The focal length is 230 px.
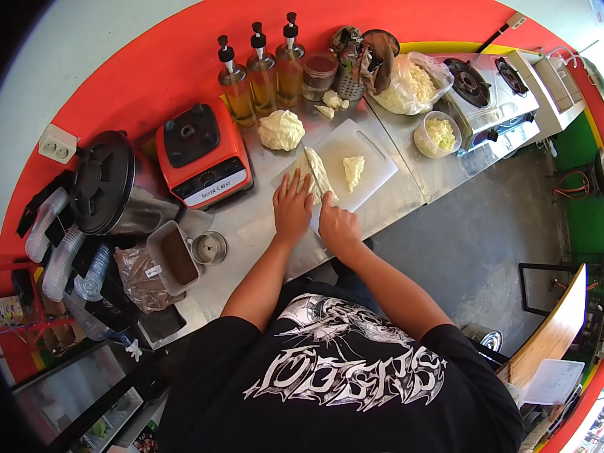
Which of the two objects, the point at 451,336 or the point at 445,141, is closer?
the point at 451,336

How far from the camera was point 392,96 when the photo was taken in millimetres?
568

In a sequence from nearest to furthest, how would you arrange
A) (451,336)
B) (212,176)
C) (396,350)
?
(396,350) → (451,336) → (212,176)

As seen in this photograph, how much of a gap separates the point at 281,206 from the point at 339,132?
0.887 feet

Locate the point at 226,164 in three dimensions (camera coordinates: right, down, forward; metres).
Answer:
(-0.164, -0.132, 0.471)

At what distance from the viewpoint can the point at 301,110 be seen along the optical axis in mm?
683

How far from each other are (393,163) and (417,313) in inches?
17.15

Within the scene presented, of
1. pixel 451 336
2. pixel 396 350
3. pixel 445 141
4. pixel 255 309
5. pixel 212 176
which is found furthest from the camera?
pixel 445 141

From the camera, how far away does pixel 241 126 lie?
0.609 metres

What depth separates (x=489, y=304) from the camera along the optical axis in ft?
4.389

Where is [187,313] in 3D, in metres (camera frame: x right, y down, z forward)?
(-0.345, 0.253, 0.592)

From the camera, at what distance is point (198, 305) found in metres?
0.591

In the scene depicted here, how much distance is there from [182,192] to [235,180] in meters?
0.130

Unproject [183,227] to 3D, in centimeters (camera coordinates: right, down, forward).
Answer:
(-34.6, 0.1, 61.0)

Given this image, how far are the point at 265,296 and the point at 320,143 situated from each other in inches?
16.90

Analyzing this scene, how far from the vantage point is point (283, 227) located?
0.559 metres

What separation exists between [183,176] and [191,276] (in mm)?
244

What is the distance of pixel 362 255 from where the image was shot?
43.8cm

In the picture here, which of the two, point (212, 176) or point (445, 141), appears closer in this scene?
point (212, 176)

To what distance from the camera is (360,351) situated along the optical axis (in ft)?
0.868

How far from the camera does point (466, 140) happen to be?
57.7 centimetres

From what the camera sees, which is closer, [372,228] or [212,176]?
[212,176]

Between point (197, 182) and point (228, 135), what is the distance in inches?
4.82
